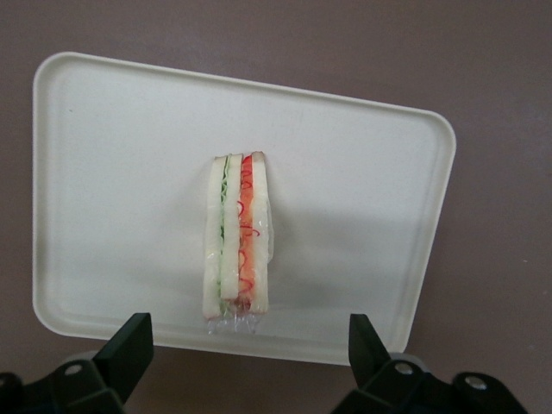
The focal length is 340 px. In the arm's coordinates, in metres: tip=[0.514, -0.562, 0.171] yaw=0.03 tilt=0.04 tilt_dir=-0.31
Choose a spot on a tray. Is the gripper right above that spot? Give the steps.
Tray: at (129, 134)
Where the gripper would land: (256, 259)
Gap right in the image ≈ -0.115 m
Gap up in the image ≈ 0.097 m
Image right, in the arm's axes = (cos(yaw), sin(yaw)) = (cos(0.03), sin(0.03)) = (1.000, 0.030)
Image up, in the arm's axes = (-sin(yaw), cos(yaw)) = (-0.030, 1.000)
Move = gap right × image right + gap up × image up = -0.115 × (1.000, 0.030) + 0.097 × (-0.030, 1.000) = (-0.118, 0.094) m
New position = tip + move = (0.514, -0.562) + (-0.118, 0.094) = (0.396, -0.468) m
Distance to move = √((-0.118)² + 0.094²) = 0.151 m
Lined up (within 0.02 m)? 0.151 ≥ 0.02, so no
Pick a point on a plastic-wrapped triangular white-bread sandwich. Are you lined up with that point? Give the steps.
Plastic-wrapped triangular white-bread sandwich: at (238, 228)
Where the gripper would land: (256, 259)
Gap right in the image ≈ -0.014 m
Gap up in the image ≈ 0.020 m
Image right, in the arm's axes = (cos(yaw), sin(yaw)) = (cos(0.03), sin(0.03)) = (1.000, 0.030)
Image up, in the arm's axes = (-sin(yaw), cos(yaw)) = (-0.030, 1.000)
Move = gap right × image right + gap up × image up = -0.014 × (1.000, 0.030) + 0.020 × (-0.030, 1.000) = (-0.015, 0.020) m
New position = tip + move = (0.514, -0.562) + (-0.015, 0.020) = (0.499, -0.542) m
Distance to move = √((-0.015)² + 0.020²) = 0.025 m
Lined up (within 0.02 m)? 0.025 ≥ 0.02, so no
